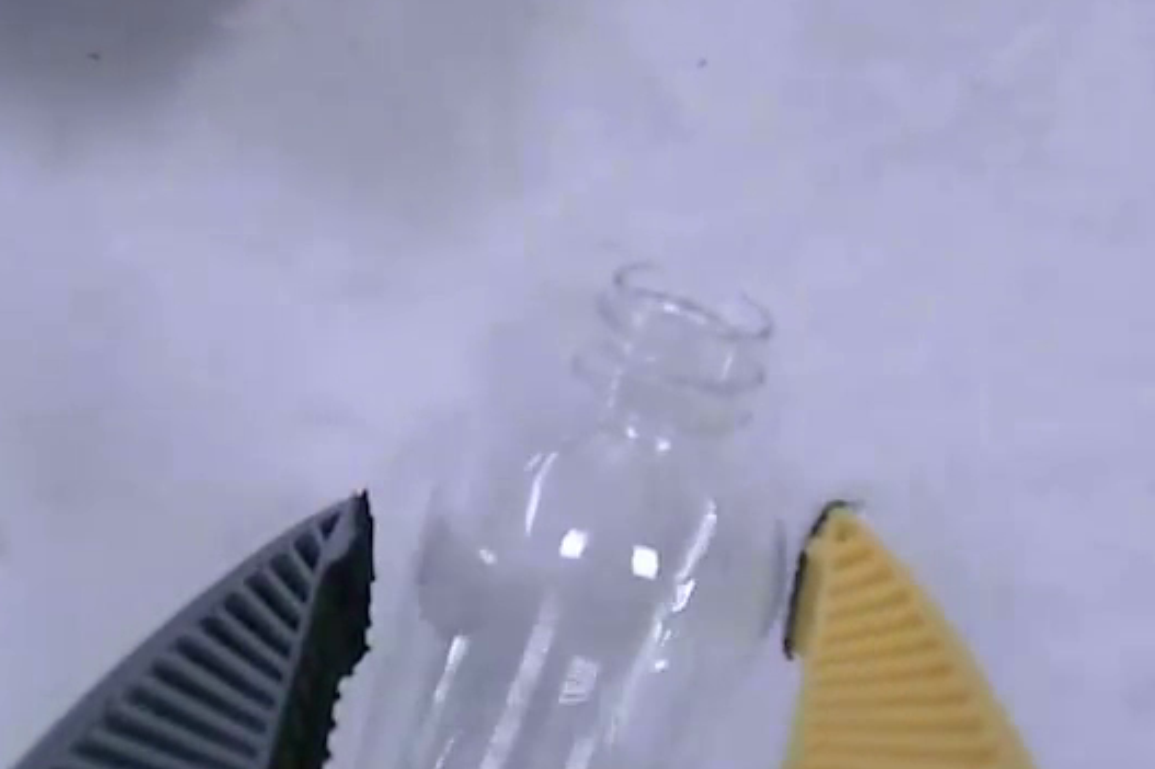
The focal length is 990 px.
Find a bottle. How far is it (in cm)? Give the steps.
Pixel: (592, 599)
Edges: (419, 548), (735, 679)
Size in the image = √((735 - 419)² + (679 - 548)²) = 342 px
Physical size ≈ 5.6 cm
Distance from the camera = focal length · physical size / size in the image = 990 · 5.6 / 342 = 16.2 cm
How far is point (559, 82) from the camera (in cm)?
12.9
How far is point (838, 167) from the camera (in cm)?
12.9
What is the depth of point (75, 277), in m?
0.149
